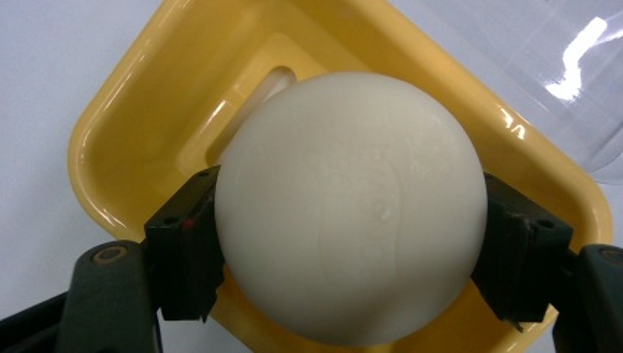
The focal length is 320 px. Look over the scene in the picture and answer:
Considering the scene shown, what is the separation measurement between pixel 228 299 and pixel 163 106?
6.1 cm

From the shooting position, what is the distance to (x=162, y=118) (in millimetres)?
100

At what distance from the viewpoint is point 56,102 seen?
12.5 cm

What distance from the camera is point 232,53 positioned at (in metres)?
0.103

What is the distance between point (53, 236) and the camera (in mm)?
130

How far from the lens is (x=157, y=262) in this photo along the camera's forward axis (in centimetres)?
6.8

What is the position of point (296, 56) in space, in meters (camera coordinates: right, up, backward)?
(-0.005, 0.040, -0.106)

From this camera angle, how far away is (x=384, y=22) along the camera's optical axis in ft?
0.251

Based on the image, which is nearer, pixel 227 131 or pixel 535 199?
pixel 535 199

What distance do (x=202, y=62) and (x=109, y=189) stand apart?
1.84 inches

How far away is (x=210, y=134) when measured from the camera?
11.1cm

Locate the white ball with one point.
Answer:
[351,206]

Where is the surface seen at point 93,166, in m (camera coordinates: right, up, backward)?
(-0.061, 0.003, -0.088)

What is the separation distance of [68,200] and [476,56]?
0.547ft

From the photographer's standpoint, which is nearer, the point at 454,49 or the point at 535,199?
the point at 535,199

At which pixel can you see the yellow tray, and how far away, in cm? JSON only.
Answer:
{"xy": [140, 111], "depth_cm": 9.2}

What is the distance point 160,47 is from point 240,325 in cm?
7.9

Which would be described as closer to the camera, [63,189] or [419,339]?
[419,339]

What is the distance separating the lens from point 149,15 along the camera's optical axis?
12.0cm
